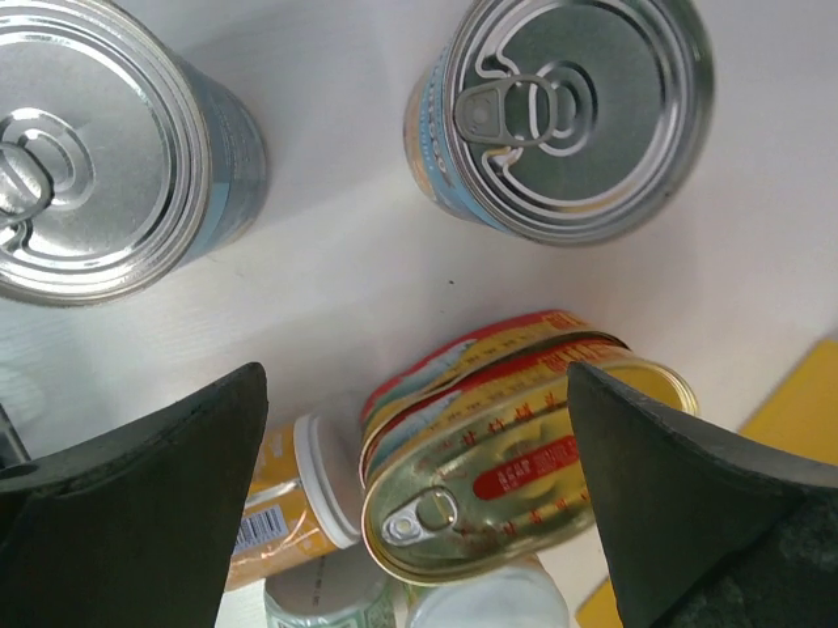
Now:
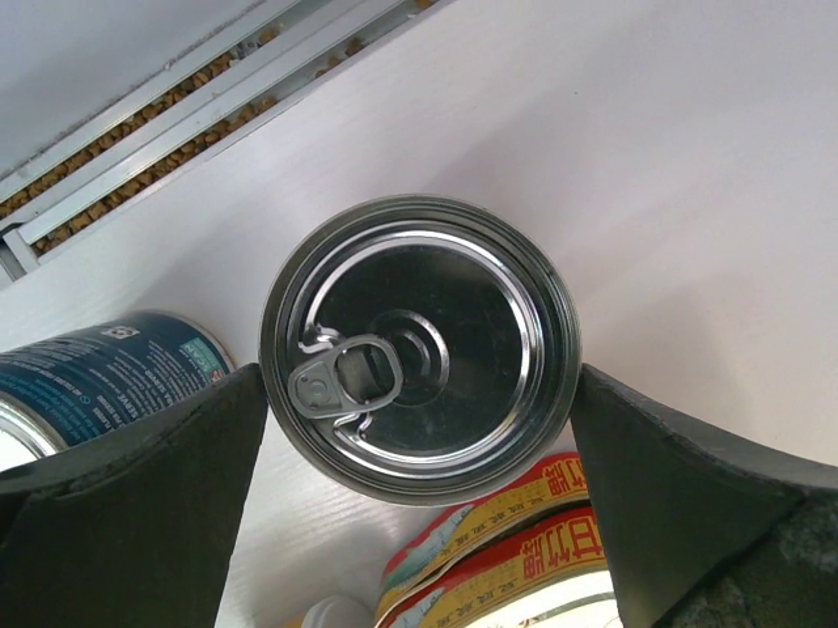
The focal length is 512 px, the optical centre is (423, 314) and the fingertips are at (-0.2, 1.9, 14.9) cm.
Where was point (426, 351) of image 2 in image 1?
[580, 106]
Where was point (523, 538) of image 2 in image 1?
[538, 355]
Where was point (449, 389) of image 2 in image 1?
[590, 145]
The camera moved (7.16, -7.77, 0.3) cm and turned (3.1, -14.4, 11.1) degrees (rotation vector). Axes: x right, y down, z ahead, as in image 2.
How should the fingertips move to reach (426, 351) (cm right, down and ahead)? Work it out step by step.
Match in image 1: (580, 106)
Lens distortion: small
Without the rotation = (580, 106) rotated by (-3.1, 14.4, -11.1) degrees = (683, 76)
Disparity in y = 76 - 351 = -275 px
Pixels from centre = 76 - 314 = -238 px
Depth = (focal length * move down - pixels from centre * move ahead) / disparity = (512 * (-7.77) - (-238) * 0.3) / (-275) = (-3978.24 - (-71.4)) / (-275) = -3906.84 / (-275) = 14.2 cm
Right of the camera = (x - centre x) * depth / focal length = (426 - 423) * 14.2 / 512 = 0.1 cm
Down from the camera = (y - centre y) * depth / focal length = (351 - 314) * 14.2 / 512 = 1.0 cm
Offset = (right, down, depth) - fingertips = (0.1, 1.0, 14.2) - (-0.2, 1.9, 14.9) = (0.3, -0.9, -0.7) cm
Between the fingers? maybe
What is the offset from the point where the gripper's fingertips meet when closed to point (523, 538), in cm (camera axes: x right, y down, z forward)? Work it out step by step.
Match in image 1: (538, 355)
Lens distortion: small
Without the rotation = (538, 355) rotated by (-3.1, 14.4, -11.1) degrees = (694, 350)
Disparity in y = 350 - 538 = -188 px
Pixels from centre = 350 - 314 = 36 px
Depth = (focal length * move down - pixels from centre * move ahead) / disparity = (512 * (-7.77) - 36 * 0.3) / (-188) = (-3978.24 - 10.8) / (-188) = -3989.04 / (-188) = 21.2 cm
Right of the camera = (x - centre x) * depth / focal length = (523 - 423) * 21.2 / 512 = 4.1 cm
Down from the camera = (y - centre y) * depth / focal length = (538 - 314) * 21.2 / 512 = 9.3 cm
Offset = (right, down, depth) - fingertips = (4.1, 9.3, 21.2) - (-0.2, 1.9, 14.9) = (4.3, 7.4, 6.3) cm
Between the fingers? no
